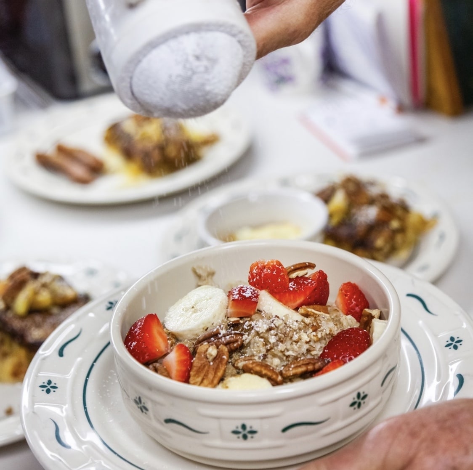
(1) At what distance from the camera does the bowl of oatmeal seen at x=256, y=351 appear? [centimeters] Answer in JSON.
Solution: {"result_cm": 48.1}
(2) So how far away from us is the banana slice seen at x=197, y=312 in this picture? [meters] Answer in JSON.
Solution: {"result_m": 0.514}
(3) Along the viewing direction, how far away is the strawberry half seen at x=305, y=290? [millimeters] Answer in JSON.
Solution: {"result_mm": 516}
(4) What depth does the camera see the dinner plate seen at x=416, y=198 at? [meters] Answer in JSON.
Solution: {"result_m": 0.783}
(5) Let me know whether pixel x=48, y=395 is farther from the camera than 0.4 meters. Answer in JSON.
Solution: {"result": true}
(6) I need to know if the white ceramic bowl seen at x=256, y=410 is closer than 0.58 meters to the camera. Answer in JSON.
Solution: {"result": true}
